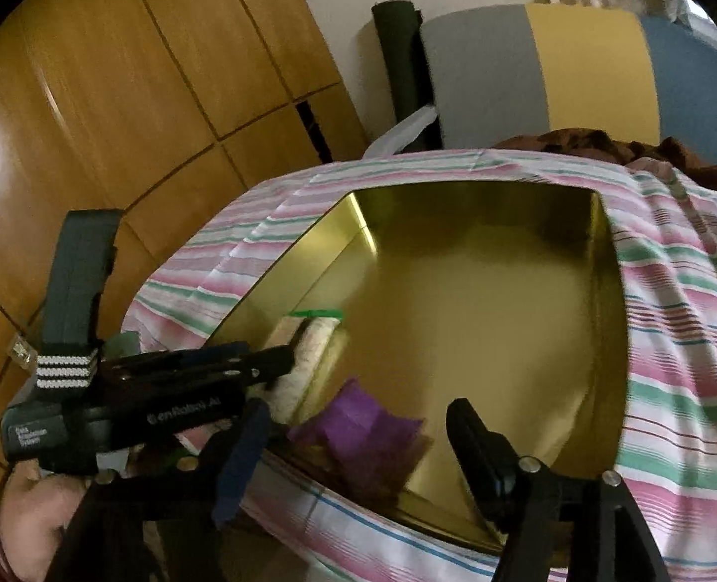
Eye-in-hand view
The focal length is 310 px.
- Camera distance of pixel 507,317? I need it in cm. Number only.
= 20.7
- Less than 35 cm between the lens and pixel 245,199?
= No
- What depth would a depth sensor at the camera report for pixel 443,355? I need it in cm. Number only.
= 20.5
- How far does pixel 282,503 lie from the point of view of this shot? I need it in cm. Number only.
= 16.2
- Tell me which of pixel 353,576 and pixel 527,186 sits nearer to the lens.
= pixel 353,576
- Distance from camera to pixel 357,404: does it exceed 20 cm?
= No
